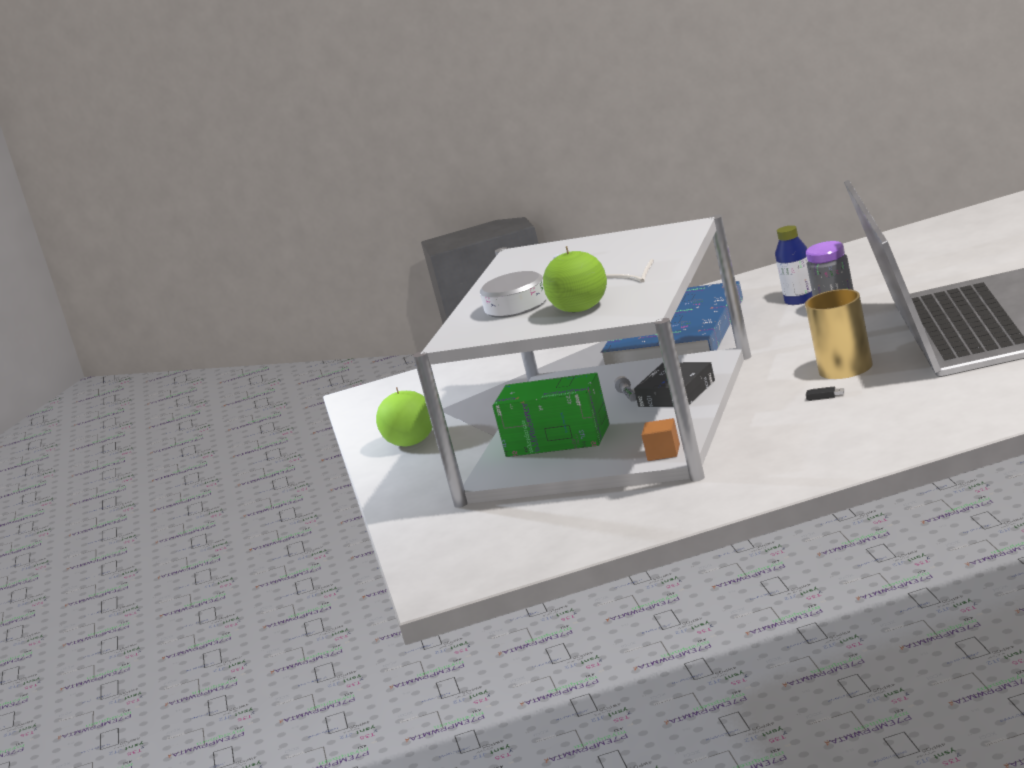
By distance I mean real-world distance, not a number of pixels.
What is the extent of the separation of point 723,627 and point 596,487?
5.266 feet

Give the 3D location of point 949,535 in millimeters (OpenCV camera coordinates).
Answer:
(923, 320, 4215)

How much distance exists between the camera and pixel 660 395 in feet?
8.877

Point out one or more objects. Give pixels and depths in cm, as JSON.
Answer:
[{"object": "bolt", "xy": [624, 387], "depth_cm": 276.8}, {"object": "can", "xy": [513, 294], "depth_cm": 257.3}]

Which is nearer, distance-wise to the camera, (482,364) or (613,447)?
(613,447)

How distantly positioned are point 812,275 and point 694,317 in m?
0.188

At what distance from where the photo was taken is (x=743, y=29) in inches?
208.75

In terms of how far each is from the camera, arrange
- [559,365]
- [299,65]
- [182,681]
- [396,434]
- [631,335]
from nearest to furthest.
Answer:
1. [631,335]
2. [396,434]
3. [559,365]
4. [182,681]
5. [299,65]

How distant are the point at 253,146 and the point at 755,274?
3204mm

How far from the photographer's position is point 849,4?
5154 mm

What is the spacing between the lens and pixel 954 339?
2698 millimetres

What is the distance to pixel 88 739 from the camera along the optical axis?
168.75 inches

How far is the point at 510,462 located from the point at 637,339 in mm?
386

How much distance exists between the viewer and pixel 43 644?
189.30 inches

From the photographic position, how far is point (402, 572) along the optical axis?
96.60 inches

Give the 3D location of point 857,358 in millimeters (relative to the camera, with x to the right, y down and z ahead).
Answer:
(465, -34, 2690)

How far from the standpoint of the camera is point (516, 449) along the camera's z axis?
2.669 metres
